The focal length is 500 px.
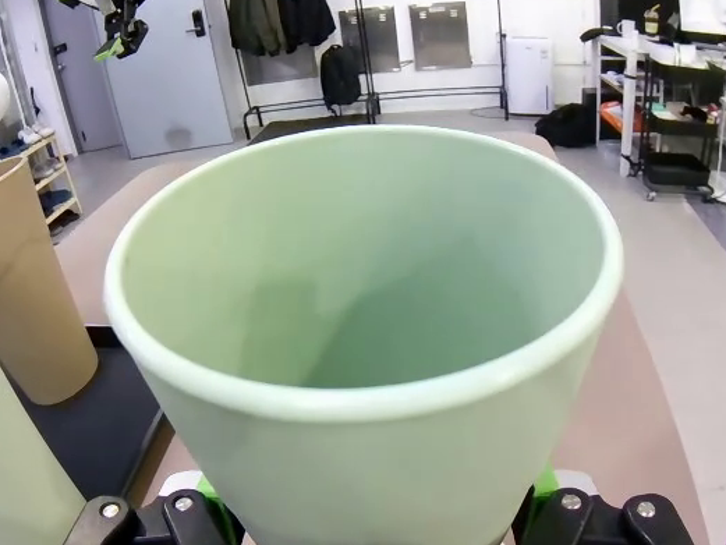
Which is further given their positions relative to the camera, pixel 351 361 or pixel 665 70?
pixel 665 70

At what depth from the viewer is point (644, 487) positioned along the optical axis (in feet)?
0.656

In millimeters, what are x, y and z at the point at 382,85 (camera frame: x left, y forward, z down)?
(-150, 3739, -1453)

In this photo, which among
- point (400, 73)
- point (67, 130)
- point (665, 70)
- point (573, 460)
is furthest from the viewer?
point (67, 130)

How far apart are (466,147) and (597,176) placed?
2751 millimetres

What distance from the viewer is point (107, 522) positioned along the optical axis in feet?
0.272

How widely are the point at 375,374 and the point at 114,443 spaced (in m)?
0.212

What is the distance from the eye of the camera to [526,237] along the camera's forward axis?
0.326 ft

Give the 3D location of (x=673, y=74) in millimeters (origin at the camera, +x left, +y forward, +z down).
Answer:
(-1445, 1913, -936)

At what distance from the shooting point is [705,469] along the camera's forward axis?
1010 mm

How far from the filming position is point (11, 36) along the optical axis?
257.0cm

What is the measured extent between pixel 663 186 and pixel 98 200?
3606 mm

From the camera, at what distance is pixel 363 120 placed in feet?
12.493

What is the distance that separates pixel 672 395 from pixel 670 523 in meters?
1.459

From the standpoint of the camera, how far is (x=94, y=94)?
4.217 meters

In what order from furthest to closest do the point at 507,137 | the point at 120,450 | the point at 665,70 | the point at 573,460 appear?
1. the point at 665,70
2. the point at 507,137
3. the point at 120,450
4. the point at 573,460

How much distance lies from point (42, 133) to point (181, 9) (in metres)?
1.388

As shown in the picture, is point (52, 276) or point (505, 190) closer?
point (505, 190)

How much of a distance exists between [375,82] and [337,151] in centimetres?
390.6

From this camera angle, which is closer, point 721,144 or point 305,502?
point 305,502

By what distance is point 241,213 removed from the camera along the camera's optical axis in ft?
0.352

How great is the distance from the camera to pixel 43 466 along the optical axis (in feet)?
0.603

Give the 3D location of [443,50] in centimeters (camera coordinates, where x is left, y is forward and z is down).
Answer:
(-60.6, 353.0, -167.8)
